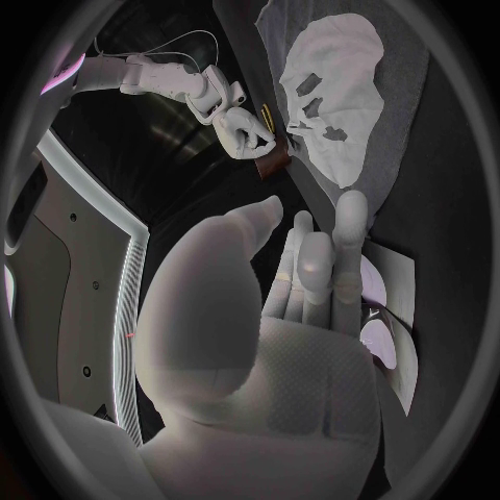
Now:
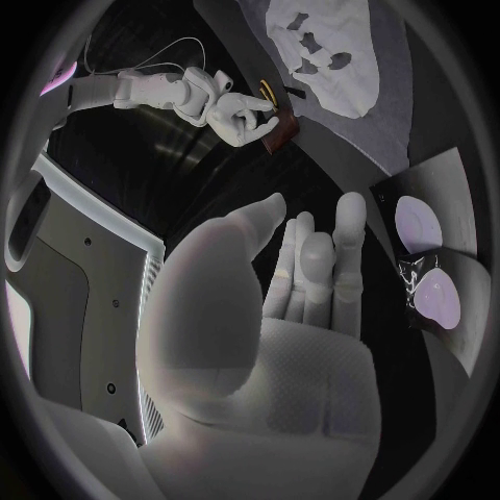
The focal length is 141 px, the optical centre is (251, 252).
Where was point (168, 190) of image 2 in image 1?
[159, 178]
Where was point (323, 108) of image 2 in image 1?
[310, 161]
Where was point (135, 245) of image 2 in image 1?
[120, 228]
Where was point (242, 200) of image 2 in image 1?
[229, 205]
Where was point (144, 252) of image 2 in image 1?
[128, 236]
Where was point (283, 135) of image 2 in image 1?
[276, 165]
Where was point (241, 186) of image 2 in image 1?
[230, 191]
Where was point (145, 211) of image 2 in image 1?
[133, 195]
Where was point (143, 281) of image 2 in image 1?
[124, 266]
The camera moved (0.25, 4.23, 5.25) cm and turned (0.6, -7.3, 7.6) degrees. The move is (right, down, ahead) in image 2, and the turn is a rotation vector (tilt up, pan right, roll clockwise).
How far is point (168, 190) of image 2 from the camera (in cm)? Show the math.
Same point in image 1: (159, 178)
Lens distortion: too large to triangulate
Depth ≈ 123.3 cm
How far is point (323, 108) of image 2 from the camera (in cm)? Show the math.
Same point in image 1: (310, 161)
Lens distortion: too large to triangulate
Depth ≈ 18.4 cm
